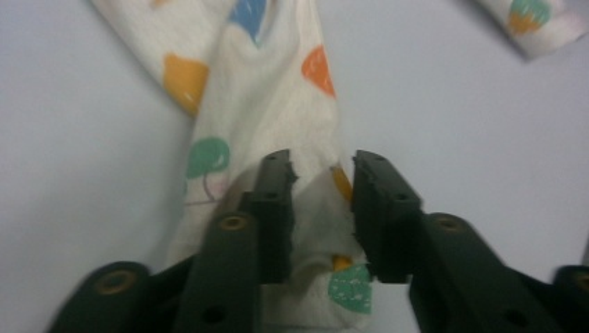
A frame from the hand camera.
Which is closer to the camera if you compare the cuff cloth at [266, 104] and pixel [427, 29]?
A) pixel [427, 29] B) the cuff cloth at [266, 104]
B
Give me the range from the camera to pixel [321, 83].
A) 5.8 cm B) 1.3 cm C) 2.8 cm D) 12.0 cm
D
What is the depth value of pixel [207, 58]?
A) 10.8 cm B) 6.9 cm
A
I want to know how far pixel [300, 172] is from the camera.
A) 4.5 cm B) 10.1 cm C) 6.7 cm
B
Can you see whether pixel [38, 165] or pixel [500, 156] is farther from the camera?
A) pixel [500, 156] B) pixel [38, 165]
A
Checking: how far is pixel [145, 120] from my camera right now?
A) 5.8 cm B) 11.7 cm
B
